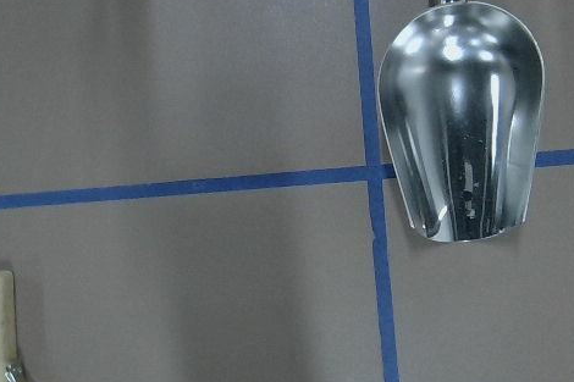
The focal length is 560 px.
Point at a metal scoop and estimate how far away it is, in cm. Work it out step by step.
Position in the image: (462, 75)
Endpoints: (382, 63), (541, 63)
Apparent size = 541 - 382 = 159 px
Real size ≈ 9.3 cm
Depth = focal length · real size / apparent size = 560 · 9.3 / 159 = 32.8 cm
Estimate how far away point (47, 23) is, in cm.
41.4
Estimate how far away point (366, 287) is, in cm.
37.5
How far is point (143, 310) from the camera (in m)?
0.393
